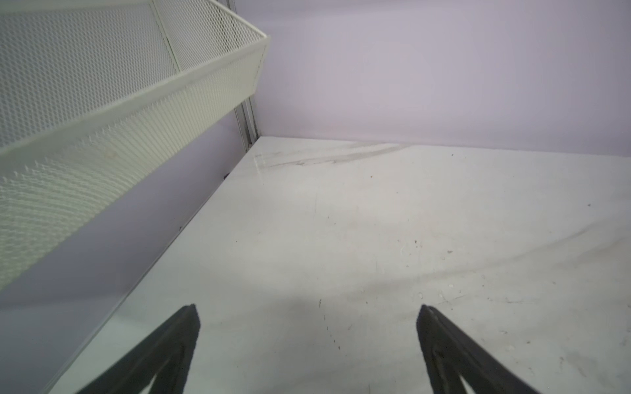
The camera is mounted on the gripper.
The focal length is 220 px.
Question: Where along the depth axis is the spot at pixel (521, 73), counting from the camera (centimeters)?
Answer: 33.9 centimeters

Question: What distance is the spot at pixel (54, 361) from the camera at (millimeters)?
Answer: 207 millimeters

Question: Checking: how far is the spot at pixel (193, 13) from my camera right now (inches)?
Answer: 9.6 inches

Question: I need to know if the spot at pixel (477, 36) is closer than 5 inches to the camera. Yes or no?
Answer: no

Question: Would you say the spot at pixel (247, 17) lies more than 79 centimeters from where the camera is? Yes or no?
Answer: no

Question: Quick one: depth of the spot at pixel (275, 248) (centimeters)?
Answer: 26.7 centimeters

